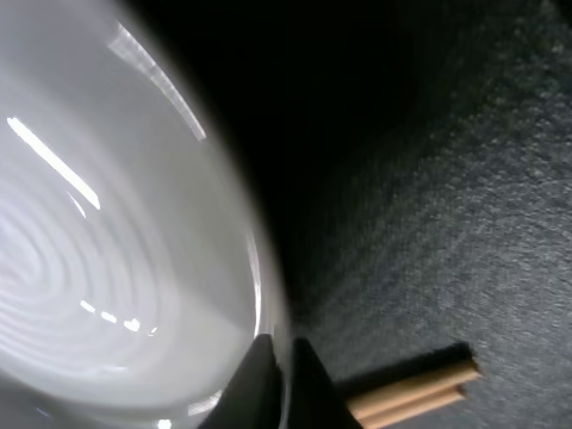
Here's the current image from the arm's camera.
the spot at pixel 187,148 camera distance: 3.3 in
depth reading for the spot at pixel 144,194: 3.6 in
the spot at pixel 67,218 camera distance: 3.9 in
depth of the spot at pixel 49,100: 3.4 in
